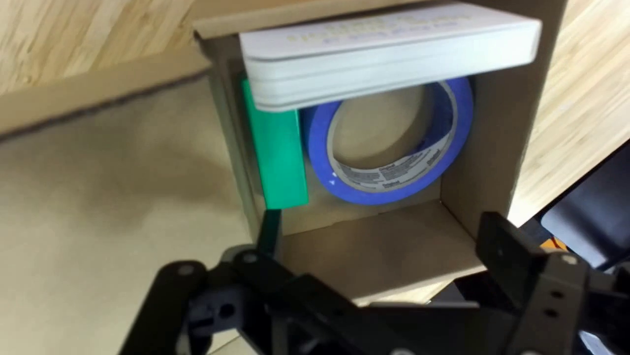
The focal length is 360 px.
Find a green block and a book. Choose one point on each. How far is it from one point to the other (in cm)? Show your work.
Green block: at (274, 126), depth ≈ 20.0 cm
Book: at (322, 62), depth ≈ 10.2 cm
Difference in the image plane ≈ 2.5 cm
Depth difference = 20.0 - 10.2 = 9.8 cm
Total distance = √(difference in the image plane² + depth difference²) = √(2.5² + 9.8²) = 10.1 cm
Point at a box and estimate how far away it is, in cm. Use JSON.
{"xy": [130, 195], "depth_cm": 13.2}
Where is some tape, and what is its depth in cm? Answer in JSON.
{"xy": [381, 185], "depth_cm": 24.1}
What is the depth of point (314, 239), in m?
0.27
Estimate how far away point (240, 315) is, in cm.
11.6
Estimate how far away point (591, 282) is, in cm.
11.1
